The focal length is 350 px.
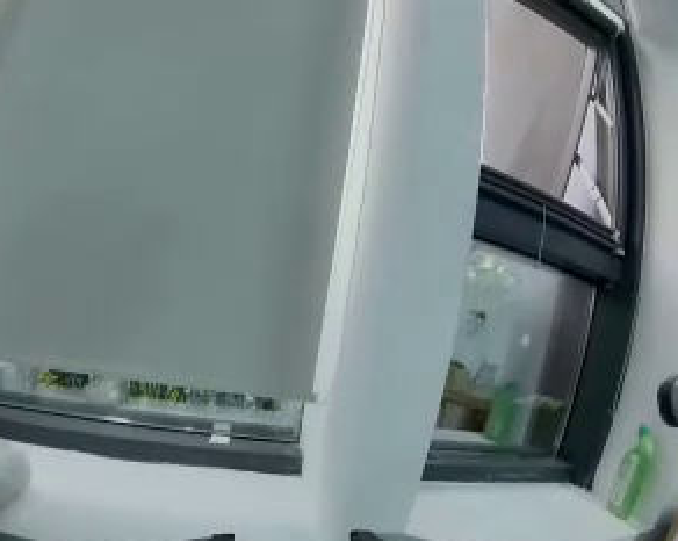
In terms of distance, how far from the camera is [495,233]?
74.9cm

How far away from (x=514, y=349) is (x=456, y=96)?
0.88 metres

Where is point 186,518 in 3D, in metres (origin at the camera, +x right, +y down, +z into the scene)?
(-0.221, 0.357, 0.394)

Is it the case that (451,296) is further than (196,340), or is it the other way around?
(196,340)

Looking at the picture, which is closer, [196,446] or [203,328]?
[203,328]

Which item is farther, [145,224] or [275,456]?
[275,456]

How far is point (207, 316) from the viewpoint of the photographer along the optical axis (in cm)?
50.5

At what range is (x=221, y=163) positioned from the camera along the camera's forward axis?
0.54 meters

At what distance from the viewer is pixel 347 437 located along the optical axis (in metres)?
0.42

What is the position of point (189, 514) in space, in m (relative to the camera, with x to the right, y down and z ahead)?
(-0.223, 0.359, 0.407)

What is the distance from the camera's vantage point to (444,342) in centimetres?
41.6

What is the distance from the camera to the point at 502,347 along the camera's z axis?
1.07 meters

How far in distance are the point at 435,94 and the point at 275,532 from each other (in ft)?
2.11

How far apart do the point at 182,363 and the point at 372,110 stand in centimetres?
49.3

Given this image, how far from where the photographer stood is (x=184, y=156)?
522 mm

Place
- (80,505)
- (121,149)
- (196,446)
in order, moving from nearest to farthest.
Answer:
(80,505), (121,149), (196,446)

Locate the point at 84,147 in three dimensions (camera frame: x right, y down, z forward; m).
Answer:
(-0.391, -0.220, 0.484)

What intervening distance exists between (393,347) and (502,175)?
0.53 meters

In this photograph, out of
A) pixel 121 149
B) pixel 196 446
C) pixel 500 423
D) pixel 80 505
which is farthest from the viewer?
pixel 500 423

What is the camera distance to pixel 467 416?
108.1cm

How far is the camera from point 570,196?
1.05m

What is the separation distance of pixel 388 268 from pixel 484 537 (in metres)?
0.50

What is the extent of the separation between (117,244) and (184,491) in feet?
1.39
